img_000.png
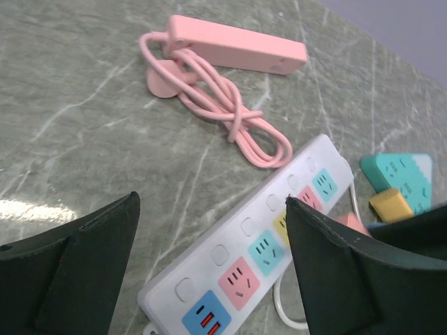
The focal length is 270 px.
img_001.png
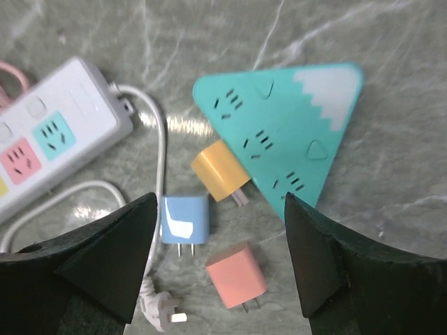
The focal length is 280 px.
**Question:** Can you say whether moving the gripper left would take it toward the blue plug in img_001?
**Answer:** yes

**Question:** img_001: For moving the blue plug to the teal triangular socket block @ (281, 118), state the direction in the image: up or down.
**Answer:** up

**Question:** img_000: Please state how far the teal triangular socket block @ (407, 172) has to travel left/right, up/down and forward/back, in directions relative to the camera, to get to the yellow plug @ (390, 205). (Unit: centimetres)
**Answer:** left 5.0 cm; down 4.8 cm; back 3.4 cm

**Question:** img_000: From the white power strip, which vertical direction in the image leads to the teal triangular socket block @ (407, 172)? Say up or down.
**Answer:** up

